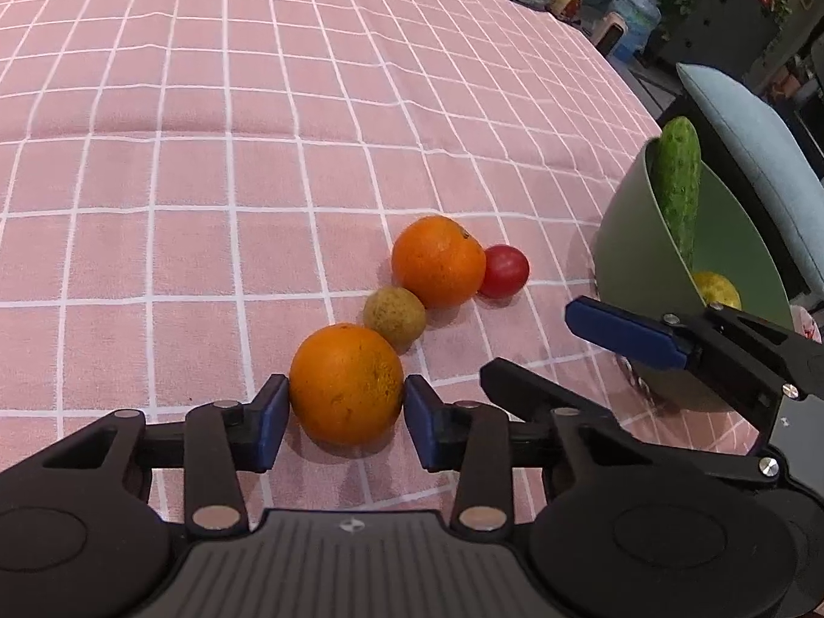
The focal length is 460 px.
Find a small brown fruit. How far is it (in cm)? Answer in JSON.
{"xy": [395, 317], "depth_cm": 18.4}
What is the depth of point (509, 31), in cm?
44.7
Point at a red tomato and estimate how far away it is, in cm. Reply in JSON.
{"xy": [505, 270], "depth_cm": 21.8}
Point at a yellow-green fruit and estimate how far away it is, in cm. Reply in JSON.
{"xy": [717, 289], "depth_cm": 22.3}
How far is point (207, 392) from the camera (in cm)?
16.5
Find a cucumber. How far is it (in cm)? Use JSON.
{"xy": [678, 182], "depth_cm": 22.2}
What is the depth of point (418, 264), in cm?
19.0
